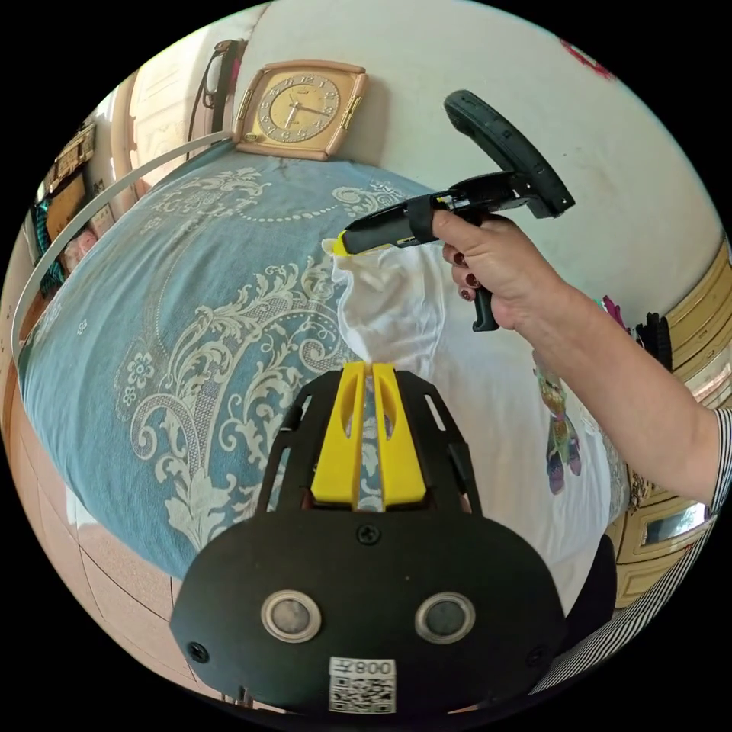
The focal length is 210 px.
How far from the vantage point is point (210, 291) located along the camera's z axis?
0.625ft

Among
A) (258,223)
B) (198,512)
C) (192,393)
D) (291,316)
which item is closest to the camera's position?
(198,512)

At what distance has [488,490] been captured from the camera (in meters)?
0.188

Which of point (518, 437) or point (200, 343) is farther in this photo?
point (518, 437)

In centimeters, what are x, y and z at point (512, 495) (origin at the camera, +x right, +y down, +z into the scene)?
(17.0, 14.3, 19.2)

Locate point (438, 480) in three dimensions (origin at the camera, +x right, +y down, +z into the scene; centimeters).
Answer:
(2.3, 3.6, 6.4)

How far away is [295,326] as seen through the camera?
0.205m

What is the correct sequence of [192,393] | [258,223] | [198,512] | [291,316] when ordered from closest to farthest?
[198,512] < [192,393] < [291,316] < [258,223]

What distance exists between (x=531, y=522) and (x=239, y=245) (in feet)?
1.728

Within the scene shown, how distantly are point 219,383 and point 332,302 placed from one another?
5.67 inches

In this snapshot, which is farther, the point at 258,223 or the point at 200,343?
the point at 258,223

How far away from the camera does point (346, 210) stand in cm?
32.5

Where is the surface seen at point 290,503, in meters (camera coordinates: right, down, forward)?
(-0.024, 0.041, 0.057)

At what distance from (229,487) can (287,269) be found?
0.237m

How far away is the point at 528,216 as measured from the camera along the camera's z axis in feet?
1.608

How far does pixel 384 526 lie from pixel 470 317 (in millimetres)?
299

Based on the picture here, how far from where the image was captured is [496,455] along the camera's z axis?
0.208 m

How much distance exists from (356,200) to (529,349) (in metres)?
0.435

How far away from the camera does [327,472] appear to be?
0.067 meters

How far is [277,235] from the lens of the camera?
9.91 inches

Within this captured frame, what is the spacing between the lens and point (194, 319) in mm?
173

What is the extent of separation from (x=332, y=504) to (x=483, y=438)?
20.8 cm
